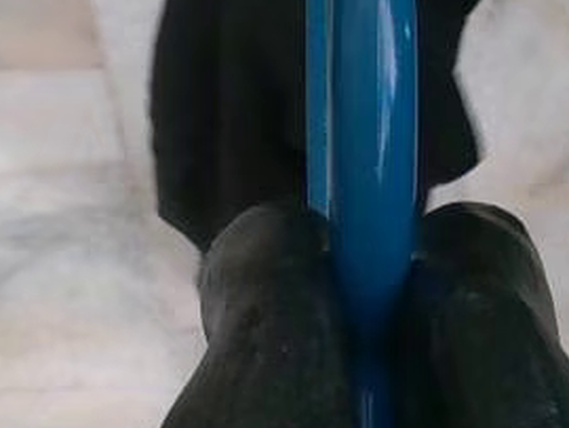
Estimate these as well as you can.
Q: How far is the spot at [129, 176] from me, looking through this camera?
Options: 53.2 inches | 32.2 inches | 87.9 inches
A: 32.2 inches
Q: is the blue bar located at [367, 131] closer than 2 inches to the camera
Options: No | Yes
A: No
Q: Kindly provide the distance between the spot at [129, 176] and the blue bar located at [367, 131].
Options: 29.6 inches | 51.8 inches | 159.0 inches | 90.8 inches
A: 29.6 inches
Q: Calculate the distance from the spot at [41, 74] to the spot at [563, 148].
Options: 21.0 inches | 4.9 inches | 43.4 inches | 10.1 inches
A: 21.0 inches
Q: As seen in the photo, which lies farther from the camera: the spot at [481, 416] or the spot at [563, 148]?
Options: the spot at [563, 148] | the spot at [481, 416]
A: the spot at [563, 148]
Q: If you measured straight from the spot at [481, 416] to the spot at [79, 24] with a ruler, what would you get?
Options: 34.3 inches | 77.7 inches | 51.7 inches | 22.8 inches
A: 34.3 inches
